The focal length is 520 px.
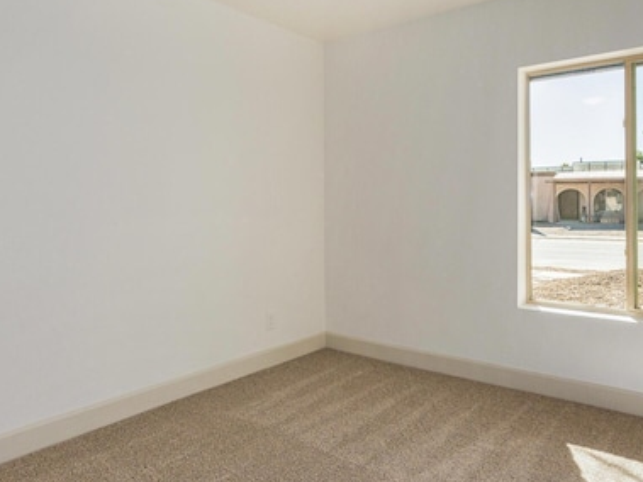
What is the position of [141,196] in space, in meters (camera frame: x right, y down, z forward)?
(-1.11, -0.29, 3.28)

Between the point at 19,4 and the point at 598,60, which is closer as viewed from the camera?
the point at 19,4

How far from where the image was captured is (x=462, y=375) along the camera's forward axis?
12.5 ft

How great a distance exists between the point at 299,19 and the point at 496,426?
3100 mm

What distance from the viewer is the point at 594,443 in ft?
9.09

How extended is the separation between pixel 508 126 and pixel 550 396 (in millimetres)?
1795

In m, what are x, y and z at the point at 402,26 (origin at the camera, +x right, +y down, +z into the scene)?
(0.64, -1.69, 3.99)

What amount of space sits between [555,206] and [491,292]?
0.74 metres

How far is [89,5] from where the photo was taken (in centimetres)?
294

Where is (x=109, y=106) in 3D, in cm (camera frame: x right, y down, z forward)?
(-124, -80, 307)

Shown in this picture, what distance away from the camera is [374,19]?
390 cm

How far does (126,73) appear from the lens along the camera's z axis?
314 centimetres

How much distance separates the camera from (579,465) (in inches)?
101

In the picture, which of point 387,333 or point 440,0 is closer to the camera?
point 440,0

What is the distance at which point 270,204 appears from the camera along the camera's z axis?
414cm

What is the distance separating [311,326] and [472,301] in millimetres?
1442

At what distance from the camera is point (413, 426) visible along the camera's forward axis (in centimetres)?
302

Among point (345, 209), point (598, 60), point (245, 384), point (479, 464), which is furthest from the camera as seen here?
point (345, 209)

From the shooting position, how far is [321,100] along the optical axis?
455 cm

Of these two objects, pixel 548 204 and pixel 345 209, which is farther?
pixel 345 209

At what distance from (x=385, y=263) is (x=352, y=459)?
183cm

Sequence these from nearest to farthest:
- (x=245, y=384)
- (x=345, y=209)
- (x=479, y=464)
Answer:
(x=479, y=464) < (x=245, y=384) < (x=345, y=209)

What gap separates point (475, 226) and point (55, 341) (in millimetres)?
2725
